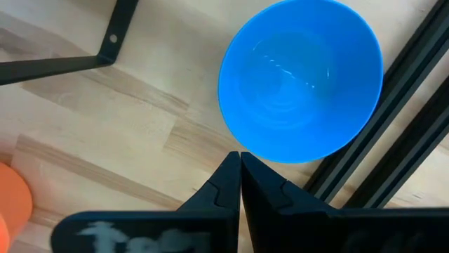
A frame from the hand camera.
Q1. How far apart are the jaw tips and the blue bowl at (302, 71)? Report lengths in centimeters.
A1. About 13.3 centimeters straight-line.

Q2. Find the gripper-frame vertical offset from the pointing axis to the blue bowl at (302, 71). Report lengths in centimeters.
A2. You'd move 2.9 centimeters up.

